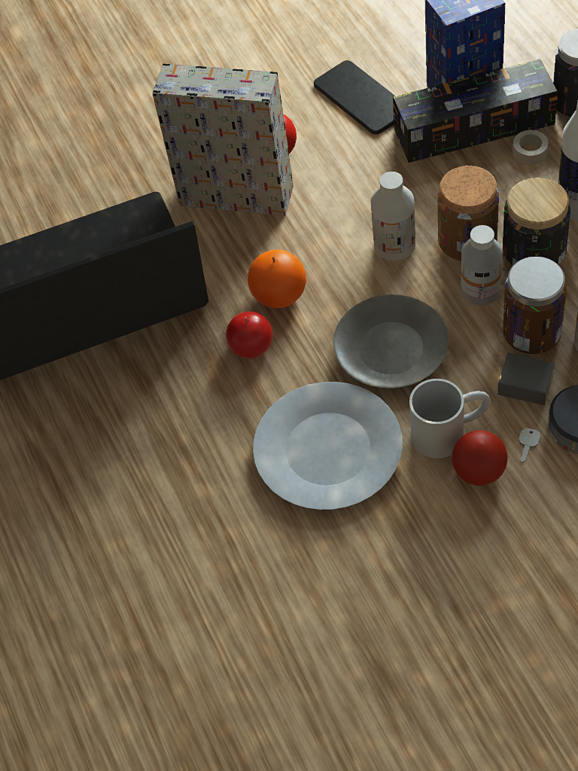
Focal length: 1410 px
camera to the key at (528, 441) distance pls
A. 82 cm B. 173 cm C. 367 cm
B.
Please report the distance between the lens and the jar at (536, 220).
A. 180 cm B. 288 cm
A.
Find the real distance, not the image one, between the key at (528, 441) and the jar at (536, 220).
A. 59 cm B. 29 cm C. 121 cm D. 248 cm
B.
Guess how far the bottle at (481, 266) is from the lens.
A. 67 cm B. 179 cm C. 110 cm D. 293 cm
B.
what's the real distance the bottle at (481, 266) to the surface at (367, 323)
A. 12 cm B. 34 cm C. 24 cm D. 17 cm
D.
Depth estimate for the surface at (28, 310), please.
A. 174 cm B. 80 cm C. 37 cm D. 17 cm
A.
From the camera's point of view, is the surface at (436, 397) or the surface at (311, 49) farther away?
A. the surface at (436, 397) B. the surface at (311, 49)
B.
